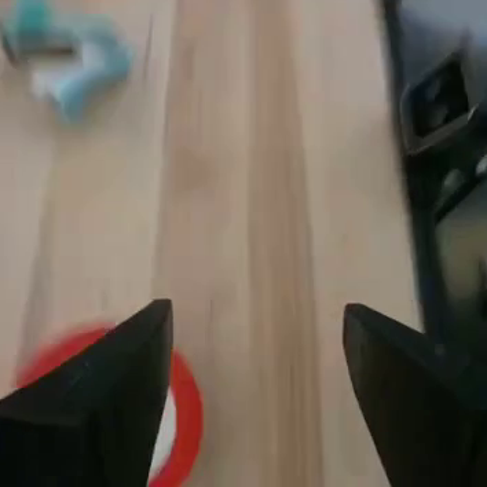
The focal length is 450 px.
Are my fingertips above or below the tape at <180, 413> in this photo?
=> above
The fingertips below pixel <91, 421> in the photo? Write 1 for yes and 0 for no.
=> 0
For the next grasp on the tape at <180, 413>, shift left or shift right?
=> left
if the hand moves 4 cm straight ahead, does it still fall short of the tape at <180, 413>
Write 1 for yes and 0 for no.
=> 0
